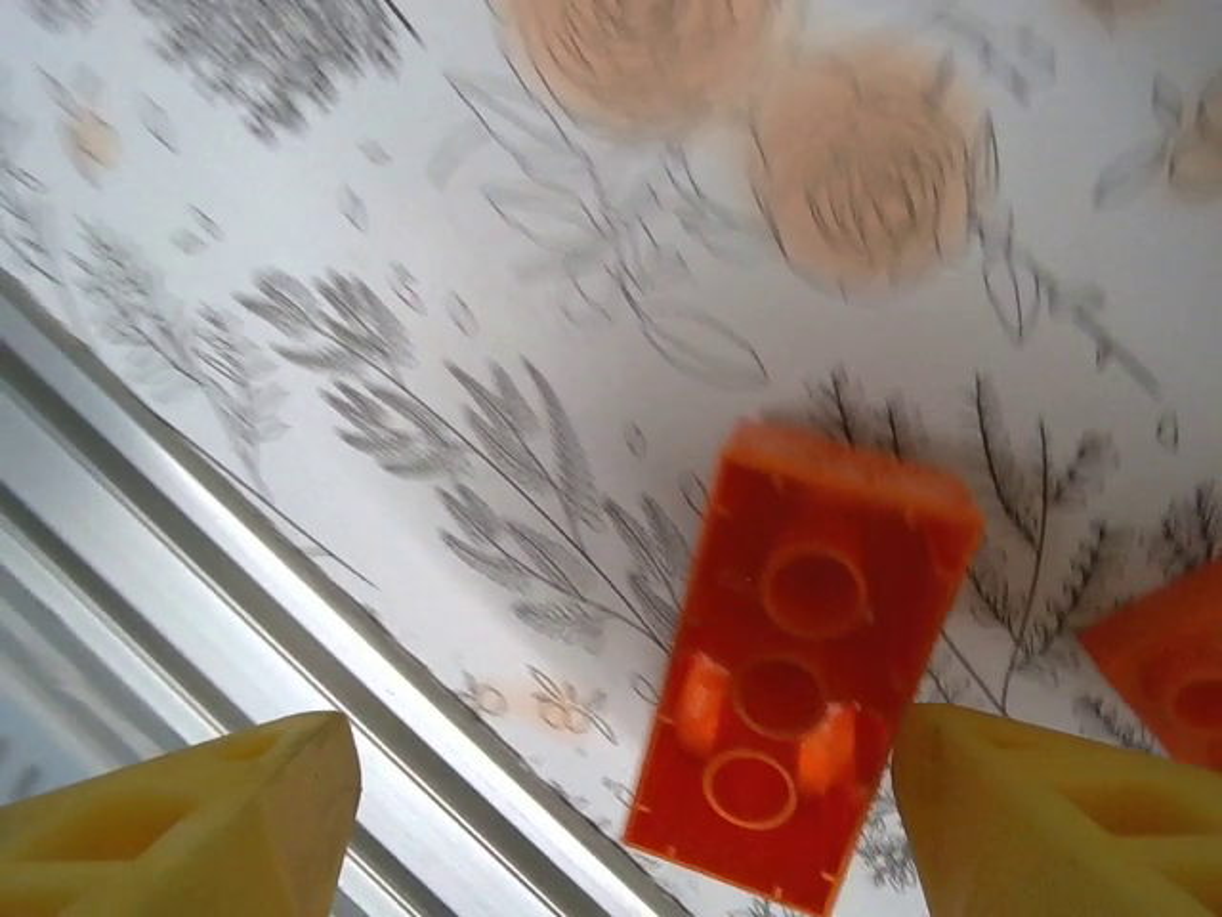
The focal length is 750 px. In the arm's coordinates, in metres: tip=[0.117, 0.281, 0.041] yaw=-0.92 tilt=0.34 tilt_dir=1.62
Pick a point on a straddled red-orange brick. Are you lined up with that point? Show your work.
Straddled red-orange brick: at (800, 669)
Going straight down, the gripper lands at: (652, 684)
Offset right in the picture ≈ 0.021 m
Offset up in the picture ≈ 0.006 m
Picture right, in the arm's axes = (cos(yaw), sin(yaw)) = (cos(-0.92), sin(-0.92)) = (0.606, -0.796)
Picture up, in the arm's axes = (-sin(yaw), cos(yaw)) = (0.796, 0.606)
Move = offset right × picture right + offset up × picture up = 0.021 × (0.606, -0.796) + 0.006 × (0.796, 0.606) = (0.018, -0.013) m
Goal = tip + move = (0.117, 0.281) + (0.018, -0.013) = (0.135, 0.268) m
Length of the move = √(0.018² + (-0.013)²) = 0.022 m
Lined up (within 0.02 m)? 0.022 ≥ 0.02, so no
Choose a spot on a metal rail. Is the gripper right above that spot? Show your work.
Metal rail: at (191, 553)
Going straight down, the gripper lands at: (652, 684)
Offset right in the picture ≈ -0.100 m
Offset up in the picture ≈ 0.003 m
Picture right, in the arm's axes = (cos(yaw), sin(yaw)) = (cos(-0.92), sin(-0.92)) = (0.606, -0.796)
Picture up, in the arm's axes = (-sin(yaw), cos(yaw)) = (0.796, 0.606)
Move = offset right × picture right + offset up × picture up = -0.100 × (0.606, -0.796) + 0.003 × (0.796, 0.606) = (-0.058, 0.081) m
Goal = tip + move = (0.117, 0.281) + (-0.058, 0.081) = (0.059, 0.362) m
Length of the move = √((-0.058)² + 0.081²) = 0.100 m
Lined up (within 0.02 m)? 0.100 ≥ 0.02, so no
